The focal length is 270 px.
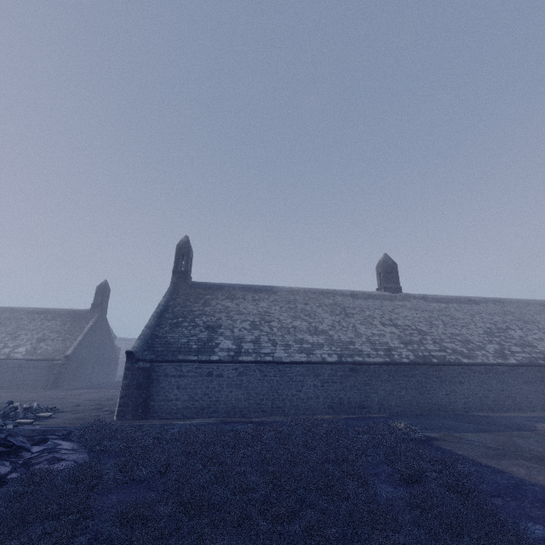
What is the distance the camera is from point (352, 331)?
18.9m

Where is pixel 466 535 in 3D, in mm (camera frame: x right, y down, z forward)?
(2872, 3894, 4039)

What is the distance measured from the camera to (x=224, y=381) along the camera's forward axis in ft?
49.0

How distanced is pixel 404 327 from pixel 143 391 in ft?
58.0

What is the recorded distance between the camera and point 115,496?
5.88m

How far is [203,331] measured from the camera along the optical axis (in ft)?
56.1

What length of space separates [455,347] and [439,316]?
15.2 ft

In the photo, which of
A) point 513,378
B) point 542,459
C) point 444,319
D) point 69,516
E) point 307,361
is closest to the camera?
point 69,516

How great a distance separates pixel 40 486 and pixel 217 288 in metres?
17.0

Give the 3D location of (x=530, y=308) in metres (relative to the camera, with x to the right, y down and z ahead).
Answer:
(24.39, 3.43, 25.80)

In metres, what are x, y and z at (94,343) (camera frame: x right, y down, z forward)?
(-21.99, 8.77, 33.59)

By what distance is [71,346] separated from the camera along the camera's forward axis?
2958cm

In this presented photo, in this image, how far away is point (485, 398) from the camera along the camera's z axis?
1689cm

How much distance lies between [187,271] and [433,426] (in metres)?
18.7

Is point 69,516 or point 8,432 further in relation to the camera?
point 8,432

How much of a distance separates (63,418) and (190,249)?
44.5 feet

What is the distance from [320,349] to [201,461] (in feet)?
36.0

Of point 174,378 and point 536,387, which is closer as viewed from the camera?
point 174,378

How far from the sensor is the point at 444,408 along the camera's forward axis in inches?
643

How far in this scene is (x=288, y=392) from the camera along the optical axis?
1525cm

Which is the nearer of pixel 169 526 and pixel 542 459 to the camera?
pixel 169 526

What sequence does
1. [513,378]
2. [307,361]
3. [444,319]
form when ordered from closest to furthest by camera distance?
[307,361], [513,378], [444,319]

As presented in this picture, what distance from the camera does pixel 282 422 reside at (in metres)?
13.3
